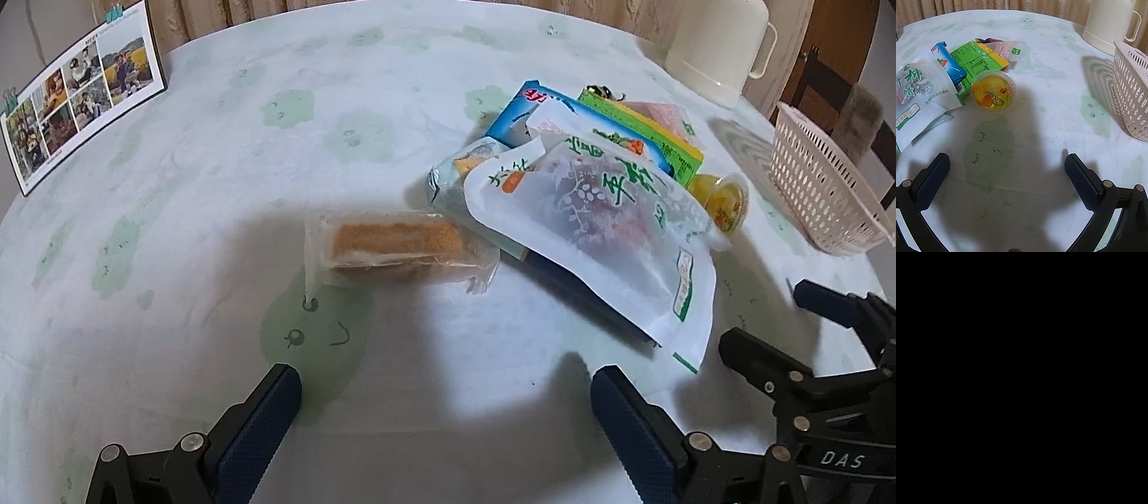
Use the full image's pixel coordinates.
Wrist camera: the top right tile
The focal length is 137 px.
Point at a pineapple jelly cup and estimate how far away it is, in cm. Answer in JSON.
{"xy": [993, 93], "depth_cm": 12.8}
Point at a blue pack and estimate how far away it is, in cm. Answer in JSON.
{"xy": [948, 64], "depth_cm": 13.3}
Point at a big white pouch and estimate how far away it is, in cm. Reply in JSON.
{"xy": [918, 93], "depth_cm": 10.7}
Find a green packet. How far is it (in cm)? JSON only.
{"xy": [976, 57], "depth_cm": 15.6}
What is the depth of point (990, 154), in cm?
11.5
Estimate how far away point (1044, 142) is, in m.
0.12
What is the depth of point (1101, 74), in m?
0.20
